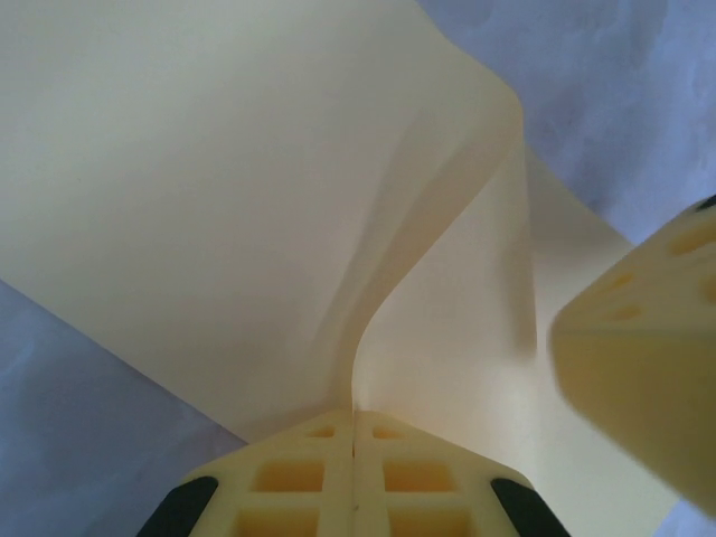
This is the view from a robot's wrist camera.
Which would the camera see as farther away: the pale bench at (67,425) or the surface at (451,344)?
the surface at (451,344)
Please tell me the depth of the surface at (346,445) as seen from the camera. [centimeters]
roughly 7.4 cm
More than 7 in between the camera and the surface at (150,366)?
no
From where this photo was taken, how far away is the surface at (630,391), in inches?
roughly 2.4 in
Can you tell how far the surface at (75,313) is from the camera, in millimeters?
roughly 73 mm
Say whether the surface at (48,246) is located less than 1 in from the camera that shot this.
no
